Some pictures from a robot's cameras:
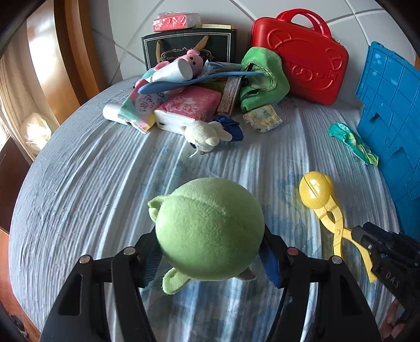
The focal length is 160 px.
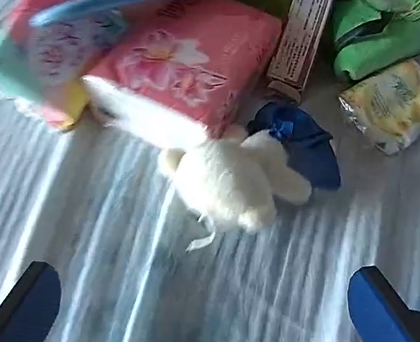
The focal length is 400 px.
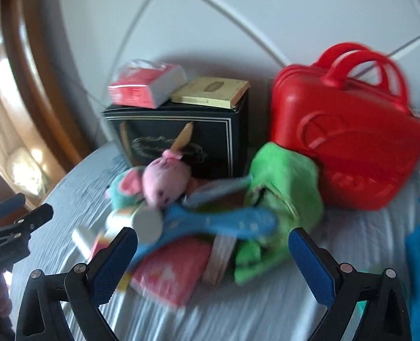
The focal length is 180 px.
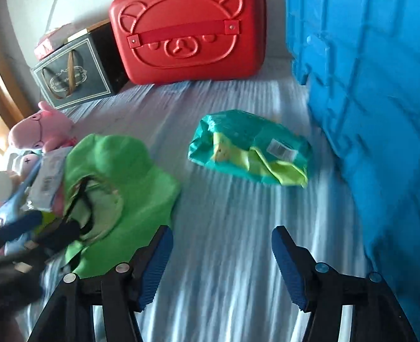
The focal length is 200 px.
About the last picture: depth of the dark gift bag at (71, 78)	36 centimetres
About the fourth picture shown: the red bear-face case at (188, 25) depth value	26 centimetres
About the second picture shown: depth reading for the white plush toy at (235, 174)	19 centimetres
